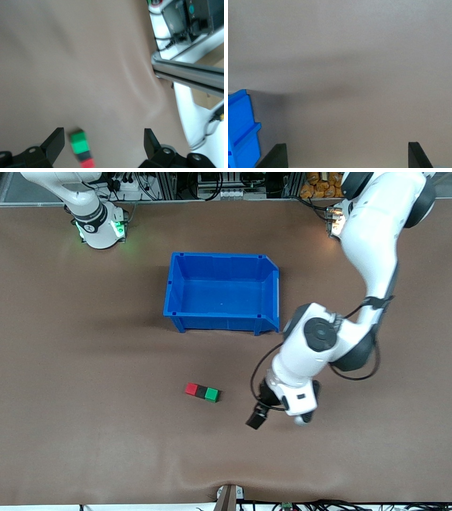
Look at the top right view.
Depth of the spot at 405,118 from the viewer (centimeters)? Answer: ~63.3cm
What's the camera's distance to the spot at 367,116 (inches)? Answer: ~25.6in
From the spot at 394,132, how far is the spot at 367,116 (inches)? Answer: ~3.9in
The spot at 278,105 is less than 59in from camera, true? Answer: yes
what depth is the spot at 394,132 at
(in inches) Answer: ~25.7in
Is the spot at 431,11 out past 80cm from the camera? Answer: no
